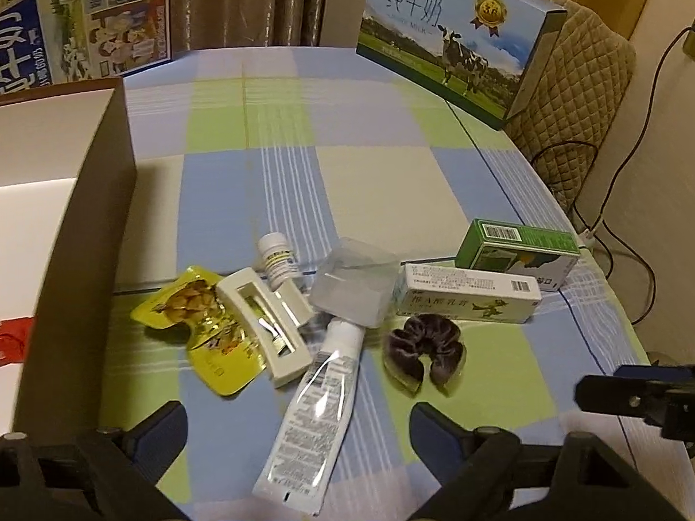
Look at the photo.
Question: Starting at the dark scrunchie seen at (x=432, y=335) in the picture, which horizontal direction leads toward the yellow snack packet seen at (x=225, y=358), right or left?
Answer: Left

Question: To list the yellow snack packet seen at (x=225, y=358) after the dark scrunchie seen at (x=432, y=335) when naming things across the image from one edge to the other, which edge, right or left, do you begin at?
Answer: Right

